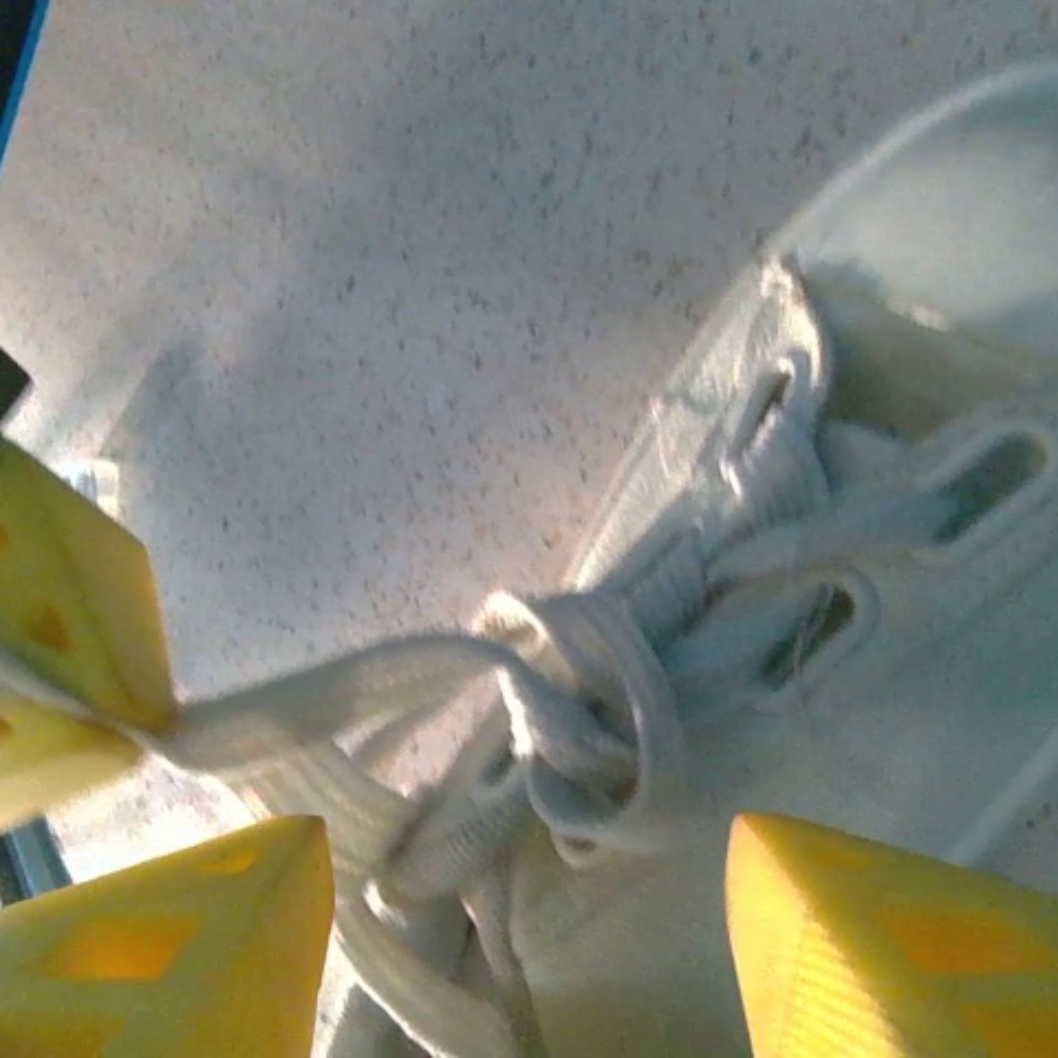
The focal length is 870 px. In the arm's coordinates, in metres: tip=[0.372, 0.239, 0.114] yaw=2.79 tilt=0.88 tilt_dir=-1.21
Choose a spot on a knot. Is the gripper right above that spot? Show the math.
Knot: pixel (585, 708)
Where the gripper would land: (646, 827)
Offset right in the image ≈ -0.008 m
Offset up in the image ≈ 0.015 m
Image right, in the arm's axes = (cos(yaw), sin(yaw)) = (cos(2.79), sin(2.79)) = (-0.939, 0.344)
Image up, in the arm's axes = (-sin(yaw), cos(yaw)) = (-0.344, -0.939)
Move = offset right · image right + offset up · image up = -0.008 · (-0.939, 0.344) + 0.015 · (-0.344, -0.939) = (0.002, -0.017) m
New position = tip + move = (0.372, 0.239) + (0.002, -0.017) = (0.374, 0.222) m
Distance to move = √(0.002² + (-0.017)²) = 0.017 m
Lined up (within 0.02 m)? 0.017 < 0.02, so yes
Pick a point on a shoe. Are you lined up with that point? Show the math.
Shoe: pixel (977, 554)
Where the gripper would land: (646, 827)
Offset right in the image ≈ 0.037 m
Offset up in the image ≈ 0.035 m
Image right, in the arm's axes = (cos(yaw), sin(yaw)) = (cos(2.79), sin(2.79)) = (-0.939, 0.344)
Image up, in the arm's axes = (-sin(yaw), cos(yaw)) = (-0.344, -0.939)
Move = offset right · image right + offset up · image up = 0.037 · (-0.939, 0.344) + 0.035 · (-0.344, -0.939) = (-0.047, -0.020) m
New position = tip + move = (0.372, 0.239) + (-0.047, -0.020) = (0.325, 0.219) m
Distance to move = √((-0.047)² + (-0.020)²) = 0.051 m
Lined up (within 0.02 m)? 0.051 ≥ 0.02, so no
